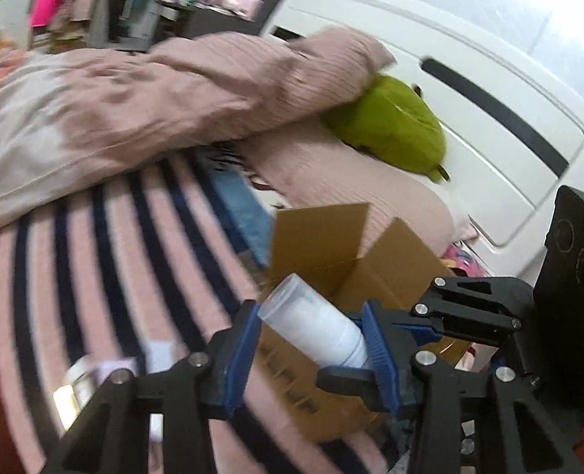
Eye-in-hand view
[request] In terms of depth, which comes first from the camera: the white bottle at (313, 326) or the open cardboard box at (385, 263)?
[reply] the white bottle
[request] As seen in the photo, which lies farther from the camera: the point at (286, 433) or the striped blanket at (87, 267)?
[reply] the striped blanket at (87, 267)
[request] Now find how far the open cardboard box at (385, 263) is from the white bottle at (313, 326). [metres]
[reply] 0.224 meters
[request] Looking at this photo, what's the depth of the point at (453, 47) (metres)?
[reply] 0.579 meters
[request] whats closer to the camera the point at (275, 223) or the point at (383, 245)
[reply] the point at (275, 223)
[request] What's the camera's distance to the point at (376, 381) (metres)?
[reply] 0.087 meters
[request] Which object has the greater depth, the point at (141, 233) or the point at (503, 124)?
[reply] the point at (503, 124)
